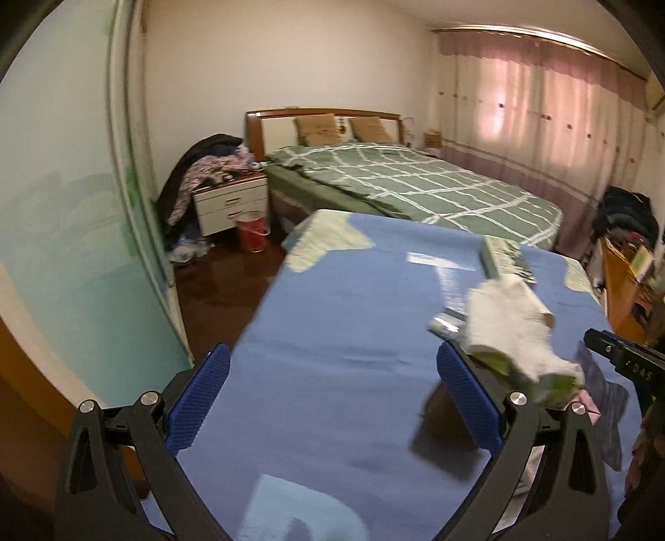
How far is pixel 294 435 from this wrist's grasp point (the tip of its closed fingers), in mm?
114

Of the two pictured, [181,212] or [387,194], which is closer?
[387,194]

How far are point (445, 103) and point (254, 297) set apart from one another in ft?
11.148

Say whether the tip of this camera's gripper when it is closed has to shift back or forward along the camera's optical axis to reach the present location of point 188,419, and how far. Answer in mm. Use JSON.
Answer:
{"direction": "back", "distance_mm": 65}

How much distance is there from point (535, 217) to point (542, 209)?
1.200 ft

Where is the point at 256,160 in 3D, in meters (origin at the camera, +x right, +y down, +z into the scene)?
(-0.646, -0.997, 2.026)

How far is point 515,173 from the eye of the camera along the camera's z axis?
2279 millimetres

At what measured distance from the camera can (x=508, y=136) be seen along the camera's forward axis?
7.094ft

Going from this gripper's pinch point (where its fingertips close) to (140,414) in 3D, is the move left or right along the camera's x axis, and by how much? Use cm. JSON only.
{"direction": "left", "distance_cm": 5.6}

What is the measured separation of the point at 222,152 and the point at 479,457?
206.8cm

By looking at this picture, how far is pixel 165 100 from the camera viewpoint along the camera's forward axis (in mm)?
1374

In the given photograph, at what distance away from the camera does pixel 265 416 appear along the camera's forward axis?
0.632 feet

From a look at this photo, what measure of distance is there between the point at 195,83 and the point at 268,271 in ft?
5.632

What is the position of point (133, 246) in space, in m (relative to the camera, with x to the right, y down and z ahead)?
(-0.606, -0.088, 0.616)

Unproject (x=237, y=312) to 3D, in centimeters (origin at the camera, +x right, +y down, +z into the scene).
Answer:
(-53.2, 21.9, 139.3)

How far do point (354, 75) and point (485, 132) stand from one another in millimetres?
1738

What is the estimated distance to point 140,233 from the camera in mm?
961

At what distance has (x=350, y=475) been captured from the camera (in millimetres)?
152

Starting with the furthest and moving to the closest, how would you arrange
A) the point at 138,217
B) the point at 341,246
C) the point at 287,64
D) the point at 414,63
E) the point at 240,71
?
the point at 414,63 → the point at 287,64 → the point at 240,71 → the point at 138,217 → the point at 341,246

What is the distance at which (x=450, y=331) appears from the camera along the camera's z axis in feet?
0.901

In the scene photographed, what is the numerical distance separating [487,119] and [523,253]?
3102 millimetres

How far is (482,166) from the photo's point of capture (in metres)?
2.617

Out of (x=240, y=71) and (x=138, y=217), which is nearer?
(x=138, y=217)

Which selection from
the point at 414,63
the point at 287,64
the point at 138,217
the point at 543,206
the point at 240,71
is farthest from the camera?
the point at 414,63

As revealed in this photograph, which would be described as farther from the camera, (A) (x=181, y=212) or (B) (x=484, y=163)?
(B) (x=484, y=163)

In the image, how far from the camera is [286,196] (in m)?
1.742

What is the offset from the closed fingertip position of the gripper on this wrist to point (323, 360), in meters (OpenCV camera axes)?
(-0.006, 0.051, 0.115)
